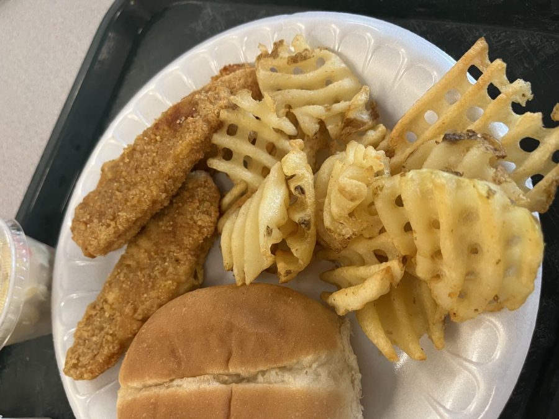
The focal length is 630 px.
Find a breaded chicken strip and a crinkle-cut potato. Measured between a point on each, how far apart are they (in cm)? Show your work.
Breaded chicken strip: pixel (148, 277), depth: about 31.7 cm
Crinkle-cut potato: pixel (462, 239), depth: about 22.4 cm
Offset across the image: about 13.3 cm
Depth offset = 31.7 - 22.4 = 9.3 cm
Total distance = sqrt(offset across the image^2 + depth offset^2) = sqrt(13.3^2 + 9.3^2) = 16.2 cm
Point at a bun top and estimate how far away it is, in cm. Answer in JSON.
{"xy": [231, 335], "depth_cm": 27.7}
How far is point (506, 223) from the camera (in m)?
0.215
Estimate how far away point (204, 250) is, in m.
0.328
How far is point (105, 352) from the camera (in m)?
0.311
